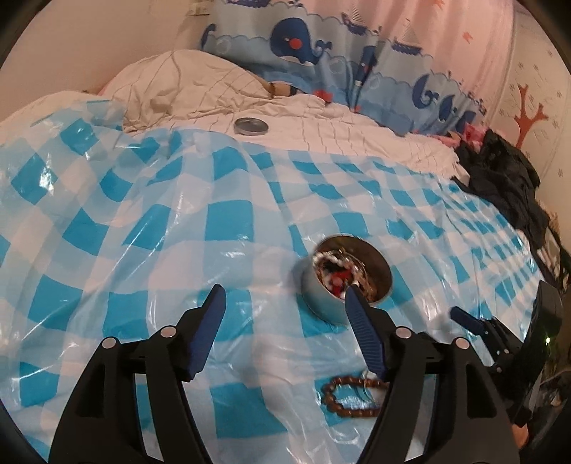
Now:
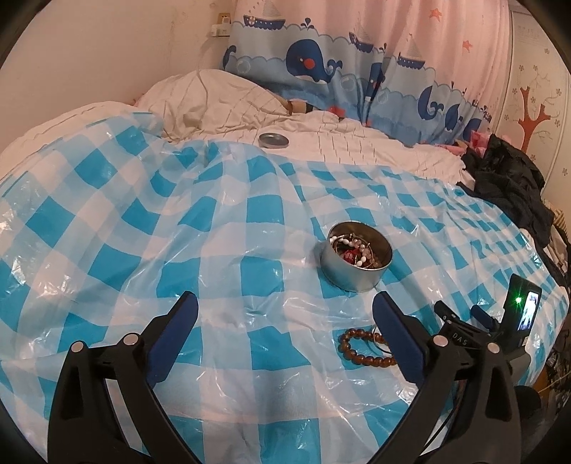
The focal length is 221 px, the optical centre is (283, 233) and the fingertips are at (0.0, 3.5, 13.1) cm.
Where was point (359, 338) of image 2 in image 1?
[346, 386]
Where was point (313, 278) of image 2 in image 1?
[291, 310]
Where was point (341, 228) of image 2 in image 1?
[328, 243]
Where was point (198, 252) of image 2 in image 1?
[145, 282]
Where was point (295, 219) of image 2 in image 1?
[269, 232]
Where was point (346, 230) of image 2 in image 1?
[334, 243]
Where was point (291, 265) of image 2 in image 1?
[263, 293]
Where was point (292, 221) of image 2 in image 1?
[265, 235]
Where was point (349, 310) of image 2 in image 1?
[336, 351]
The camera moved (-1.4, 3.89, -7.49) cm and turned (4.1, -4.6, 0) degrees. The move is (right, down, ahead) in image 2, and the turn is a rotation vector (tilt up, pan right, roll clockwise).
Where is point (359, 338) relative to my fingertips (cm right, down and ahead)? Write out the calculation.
In image 1: (346, 386)
Lens distortion: too large to triangulate
Estimated depth ≈ 23.1 cm
Right of the camera ≈ 9.0 cm
Down from the camera ≈ 12.6 cm
From the fingertips = (right, down, depth) - fingertips = (9.0, 12.6, 23.1) - (0.0, 3.5, 13.1) = (9.0, 9.1, 10.0) cm
Between the fingers? no
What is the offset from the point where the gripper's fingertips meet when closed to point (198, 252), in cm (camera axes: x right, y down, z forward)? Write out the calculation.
In image 1: (145, 282)
Lens distortion: too large to triangulate
Estimated depth ≈ 26.6 cm
Right of the camera ≈ -10.8 cm
Down from the camera ≈ 2.4 cm
From the fingertips = (right, down, depth) - fingertips = (-10.8, 2.4, 26.6) - (0.0, 3.5, 13.1) = (-10.8, -1.1, 13.5) cm
Between the fingers? no
